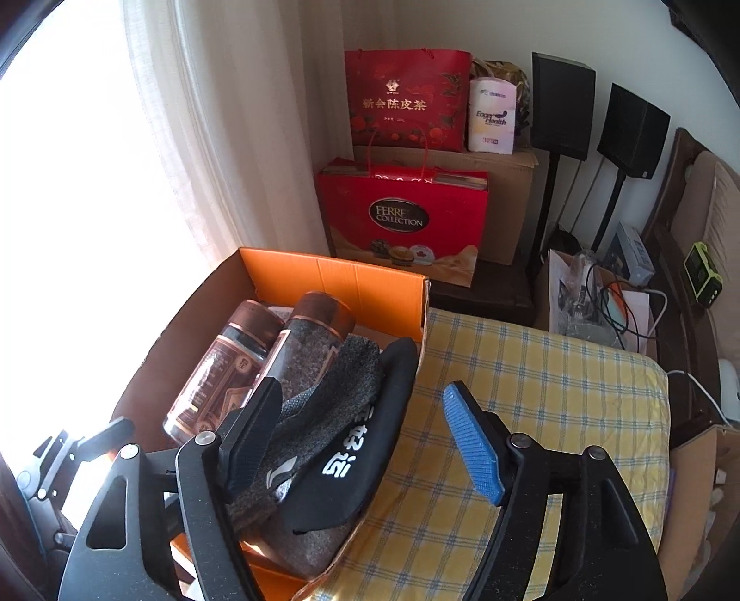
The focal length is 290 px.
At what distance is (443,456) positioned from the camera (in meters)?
0.233

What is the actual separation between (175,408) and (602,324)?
2.243 feet

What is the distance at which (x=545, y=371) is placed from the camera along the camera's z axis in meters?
0.270

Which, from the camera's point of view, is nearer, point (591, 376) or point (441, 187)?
point (591, 376)

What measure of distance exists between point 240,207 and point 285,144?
0.114m

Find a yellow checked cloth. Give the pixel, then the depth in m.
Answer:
[531, 407], 0.248 m

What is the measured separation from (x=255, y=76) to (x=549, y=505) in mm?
588

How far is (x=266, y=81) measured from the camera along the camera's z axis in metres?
0.268

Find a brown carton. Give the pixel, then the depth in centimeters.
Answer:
(503, 203), 50.7 centimeters

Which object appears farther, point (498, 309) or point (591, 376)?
point (498, 309)

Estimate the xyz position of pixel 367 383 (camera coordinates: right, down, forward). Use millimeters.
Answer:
(3, 56, 202)

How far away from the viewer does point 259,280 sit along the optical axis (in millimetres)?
350

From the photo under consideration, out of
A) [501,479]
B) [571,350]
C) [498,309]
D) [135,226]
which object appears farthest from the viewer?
[498,309]

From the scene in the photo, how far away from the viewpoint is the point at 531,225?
2.390 feet

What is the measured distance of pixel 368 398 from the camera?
0.648 ft

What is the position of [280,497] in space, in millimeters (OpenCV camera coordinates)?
(-63, 145, 175)

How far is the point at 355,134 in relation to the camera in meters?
0.497

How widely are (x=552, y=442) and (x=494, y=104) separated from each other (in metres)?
0.559

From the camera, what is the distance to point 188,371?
0.288 metres
